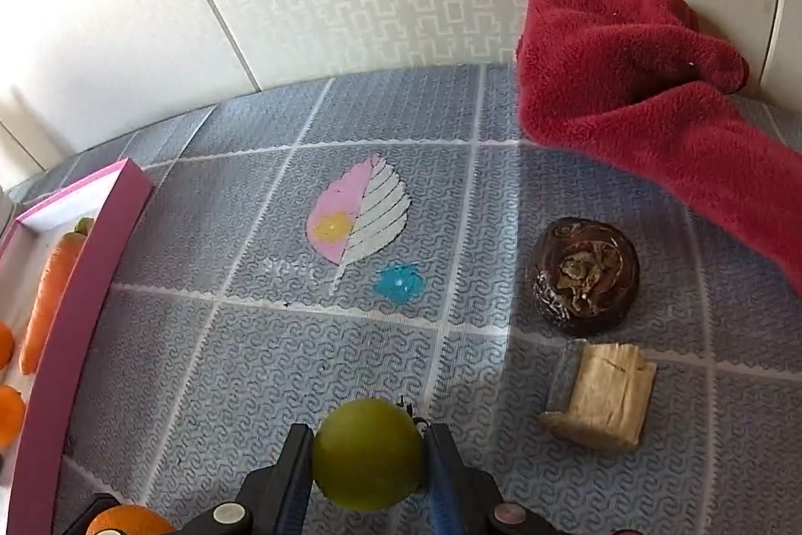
the grey cloth located at (226, 333) is the destination; in depth from the camera, the green fruit located at (367, 445) goes farther
To place the green fruit located at (367, 445) at the long red towel located at (620, 80), the robot would have to move it horizontally to the right in the image.
Vertical direction of the green fruit located at (367, 445) from the long red towel located at (620, 80) in the frame: down
Vertical direction of the grey cloth located at (226, 333) from the green fruit located at (367, 445) in the frame: up
Since the grey cloth located at (226, 333) won't move, the green fruit located at (367, 445) must go to the left in the image to meet it.
